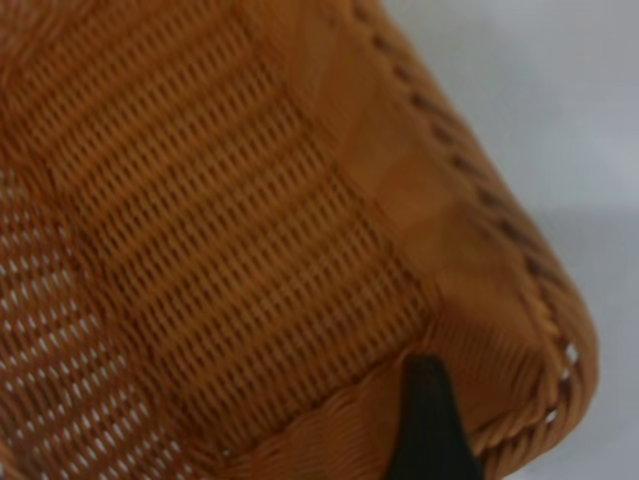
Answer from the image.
Q: Where along the depth axis is the spot at 56,135, counting from the camera?
A: Its depth is about 11.5 inches.
Q: The spot at 120,279: less than 6 inches from camera?
A: nope
Q: How far does the camera sit from the spot at 16,156?
A: That's 11.5 inches.
Q: Tell me if the spot at 222,418 is beyond 20 inches from the camera.
A: nope
Q: How far does the camera sit from the spot at 490,112?
A: About 10.9 inches from the camera.
Q: depth of the spot at 528,180
A: 10.7 inches, roughly.
